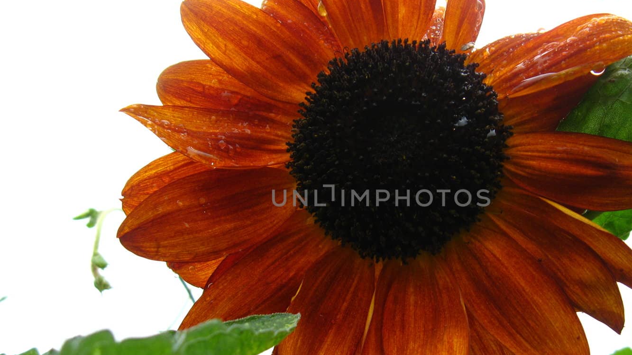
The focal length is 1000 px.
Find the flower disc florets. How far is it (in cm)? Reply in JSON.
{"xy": [398, 148], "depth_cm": 27.8}
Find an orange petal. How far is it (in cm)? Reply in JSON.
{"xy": [599, 171], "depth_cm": 26.4}
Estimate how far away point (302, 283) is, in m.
0.282
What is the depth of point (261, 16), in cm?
28.4
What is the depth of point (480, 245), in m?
0.285
